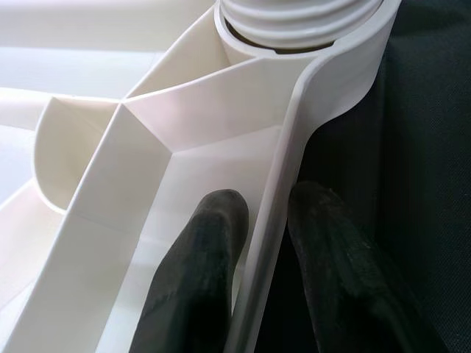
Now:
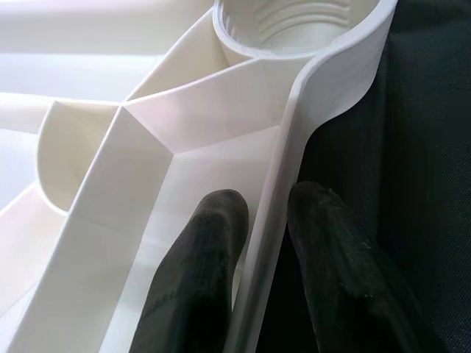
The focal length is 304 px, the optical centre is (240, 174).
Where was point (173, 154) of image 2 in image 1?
[172, 152]
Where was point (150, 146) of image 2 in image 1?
[147, 142]
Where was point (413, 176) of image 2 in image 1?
[411, 179]
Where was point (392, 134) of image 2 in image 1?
[391, 137]
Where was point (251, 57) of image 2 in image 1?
[253, 56]
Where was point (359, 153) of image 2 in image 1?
[358, 154]
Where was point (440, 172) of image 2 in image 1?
[438, 175]
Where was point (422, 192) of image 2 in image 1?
[420, 194]
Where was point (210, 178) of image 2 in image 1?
[207, 176]
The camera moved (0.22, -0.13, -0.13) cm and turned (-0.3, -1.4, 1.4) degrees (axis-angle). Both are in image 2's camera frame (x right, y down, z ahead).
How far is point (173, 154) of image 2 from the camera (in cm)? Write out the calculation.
Same point in image 1: (172, 152)
Lens distortion: small
Without the rotation = (172, 152) rotated by (0.3, 1.4, -1.4) degrees = (179, 152)
Parallax in x = 179 - 173 = 6 px, too small to triangulate
Depth by eye ~ 15.1 cm
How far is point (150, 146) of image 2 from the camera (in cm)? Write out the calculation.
Same point in image 1: (147, 142)
Lens distortion: small
Without the rotation = (147, 142) rotated by (0.3, 1.4, -1.4) degrees = (154, 143)
Parallax in x = 154 - 150 = 4 px, too small to triangulate
Depth by eye ~ 13.6 cm
